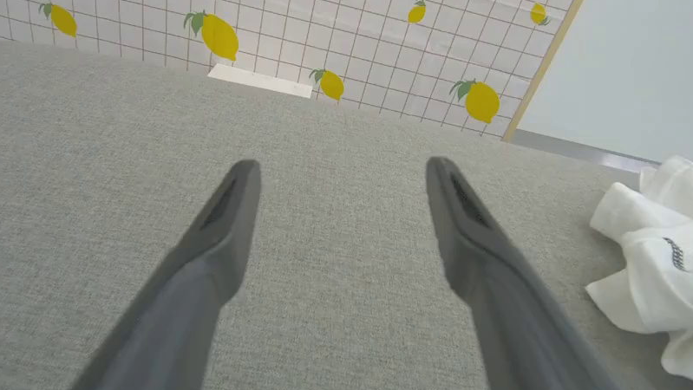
Question: Find the depth of the point at (252, 55). Measure in centimeters. Digits only.
Answer: 88.2

Question: which one is more distant the point at (185, 3) or the point at (165, 353)
Answer: point at (185, 3)

Question: Where along the depth axis is the point at (414, 191), counting from the camera? Measure in centimeters. Digits only.
Answer: 31.4

